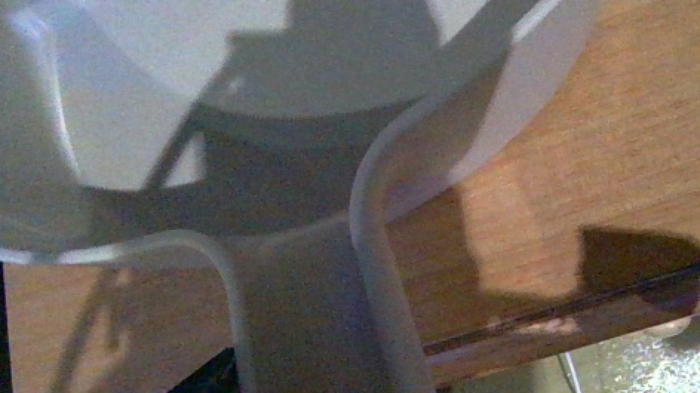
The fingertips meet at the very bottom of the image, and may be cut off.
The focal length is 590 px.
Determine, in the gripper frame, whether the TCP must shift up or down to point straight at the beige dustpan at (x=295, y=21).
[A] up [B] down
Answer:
A
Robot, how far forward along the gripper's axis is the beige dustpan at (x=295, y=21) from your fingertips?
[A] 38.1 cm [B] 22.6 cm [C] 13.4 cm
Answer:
C
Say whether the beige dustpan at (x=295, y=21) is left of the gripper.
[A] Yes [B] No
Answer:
A
